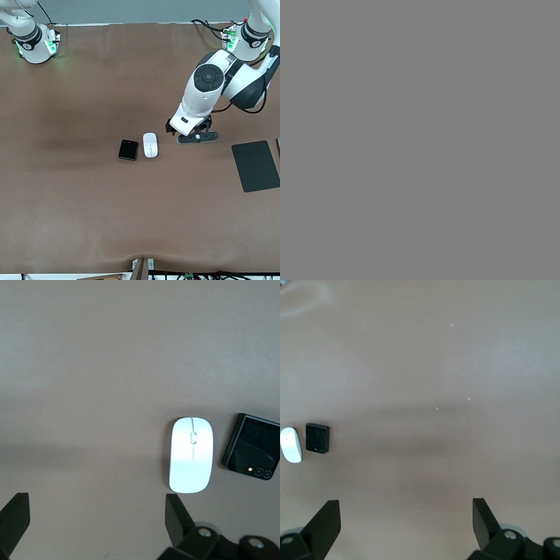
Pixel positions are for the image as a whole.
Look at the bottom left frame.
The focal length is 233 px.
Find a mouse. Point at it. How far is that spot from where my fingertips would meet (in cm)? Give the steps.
Where the fingertips would meet: pixel (97, 506), depth ≈ 16.4 cm
Mouse: pixel (190, 455), depth ≈ 31.5 cm
Ahead = object depth − fingertip depth = 31.5 − 16.4 = 15.1 cm
Right of the fingertips ≈ 11.8 cm
Down from the fingertips ≈ -1.2 cm
Distance = √(ahead² + right² + down²) = √(15.1² + 11.8² + (-1.2)²) = 19.2 cm
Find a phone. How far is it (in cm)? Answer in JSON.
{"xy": [257, 455], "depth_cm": 32.7}
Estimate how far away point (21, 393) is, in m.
0.325
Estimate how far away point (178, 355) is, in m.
0.318
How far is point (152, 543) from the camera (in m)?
0.362
